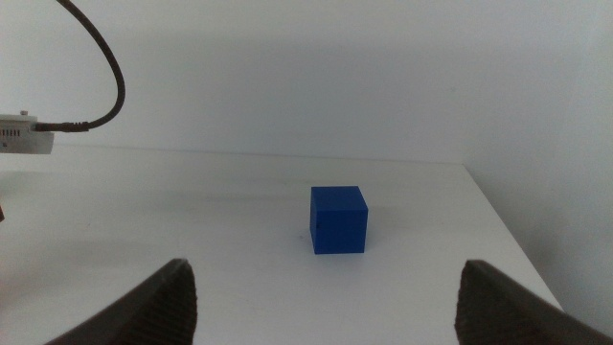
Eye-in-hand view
Does the blue cube have a width larger than 10 cm?
No
How far from the camera would you say the blue cube is? Roughly is fine.
41 cm
